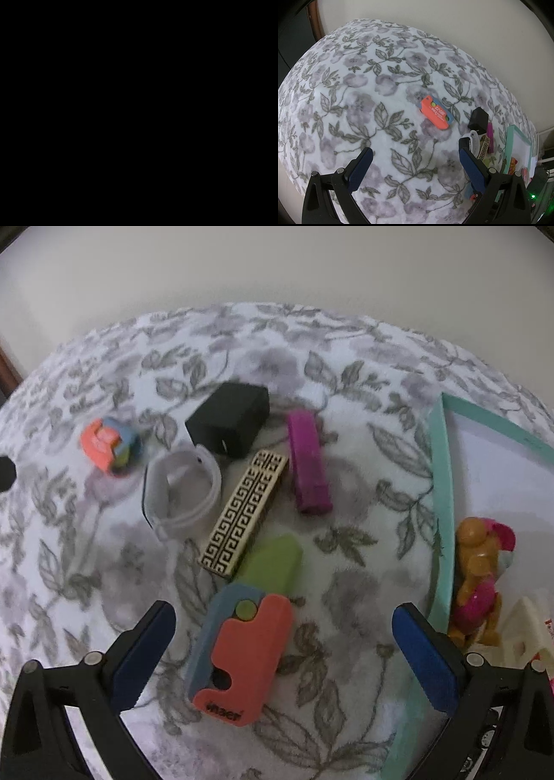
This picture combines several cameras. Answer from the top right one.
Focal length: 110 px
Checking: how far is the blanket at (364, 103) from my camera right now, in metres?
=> Roughly 0.189 m.
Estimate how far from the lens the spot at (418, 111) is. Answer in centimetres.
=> Approximately 20.6 cm.
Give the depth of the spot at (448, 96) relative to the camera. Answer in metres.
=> Around 0.231 m.
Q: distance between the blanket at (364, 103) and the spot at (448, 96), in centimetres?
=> The distance is about 18.2 cm.
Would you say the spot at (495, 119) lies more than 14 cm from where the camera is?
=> Yes
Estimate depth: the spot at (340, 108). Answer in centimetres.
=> Depth: 17.6 cm.
